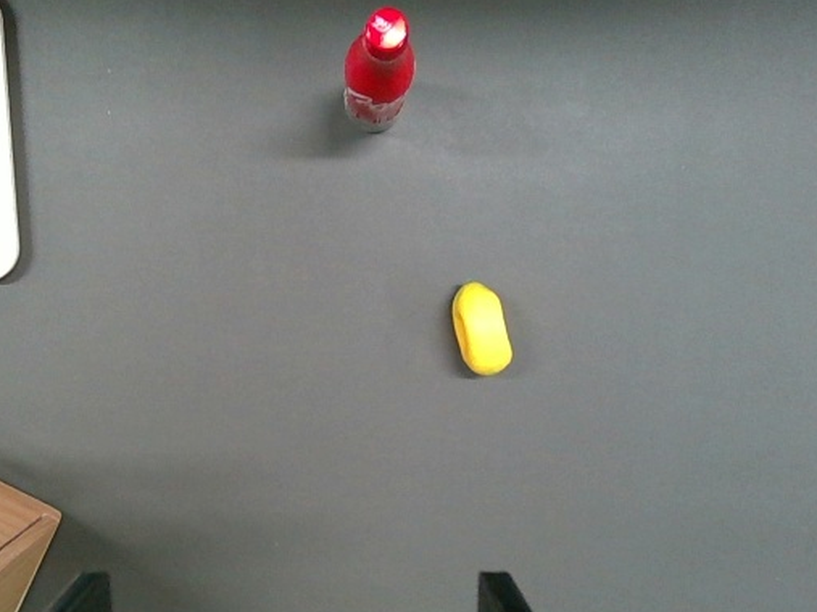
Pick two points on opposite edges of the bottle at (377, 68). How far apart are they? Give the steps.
Physical size ≈ 4.6 cm
Edge pixels: (345, 67), (412, 70)
Size in pixels = √((412 - 345)² + (70 - 67)²) = 67 px
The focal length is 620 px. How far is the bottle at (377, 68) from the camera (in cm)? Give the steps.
Distance = focal length · physical size / size in pixels = 620 · 4.6 / 67 = 42.6 cm
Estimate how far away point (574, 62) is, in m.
0.548
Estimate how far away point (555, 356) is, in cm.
59.2
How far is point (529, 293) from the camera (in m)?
0.582
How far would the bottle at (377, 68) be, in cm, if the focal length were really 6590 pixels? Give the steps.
Distance = focal length · physical size / size in pixels = 6590 · 4.6 / 67 = 452.4 cm
